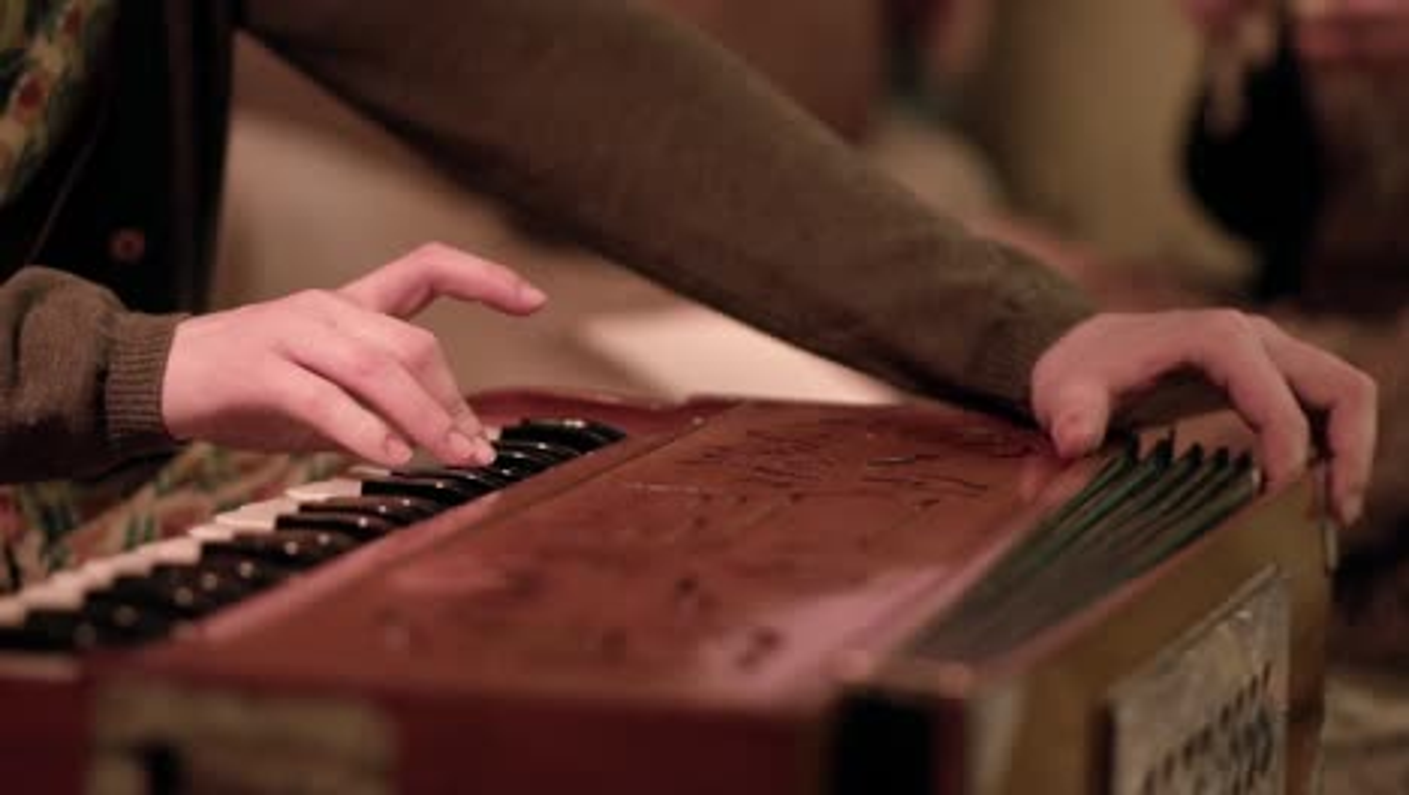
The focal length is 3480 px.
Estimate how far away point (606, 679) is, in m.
1.283
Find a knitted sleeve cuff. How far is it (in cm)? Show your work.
Location: (1025, 335)
Edges: (985, 392), (1061, 278)
Span in the image = √((1061 − 985)² + (392 − 278)²) = 137 px
Physical span ≈ 7.2 cm
Distance from the camera = focal length × physical span / span in the image = 3480 × 7.2 / 137 = 182.9 cm
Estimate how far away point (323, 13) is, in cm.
200.8
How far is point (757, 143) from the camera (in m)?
1.935
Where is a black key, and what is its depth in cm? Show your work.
Location: (287, 546)
Edges: (203, 546), (353, 546)
Span in the image = 353 − 203 = 150 px
Physical span ≈ 6.3 cm
Distance from the camera = focal length × physical span / span in the image = 3480 × 6.3 / 150 = 146.2 cm
